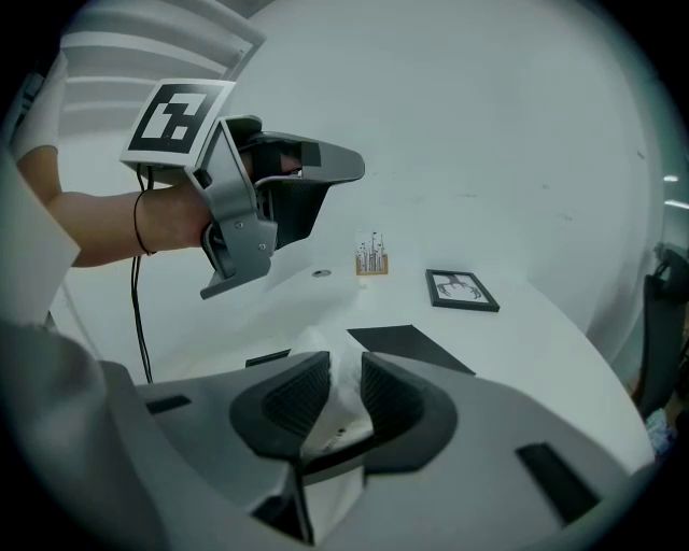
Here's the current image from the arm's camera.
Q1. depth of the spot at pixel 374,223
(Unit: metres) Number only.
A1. 0.502

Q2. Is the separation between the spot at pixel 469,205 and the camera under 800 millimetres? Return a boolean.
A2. true

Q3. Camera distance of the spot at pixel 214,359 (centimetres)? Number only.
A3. 22.9

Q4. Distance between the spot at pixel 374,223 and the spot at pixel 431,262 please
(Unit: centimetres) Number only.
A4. 21.9

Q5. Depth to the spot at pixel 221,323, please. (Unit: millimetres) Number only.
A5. 326

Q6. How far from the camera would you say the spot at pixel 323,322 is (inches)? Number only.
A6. 12.4

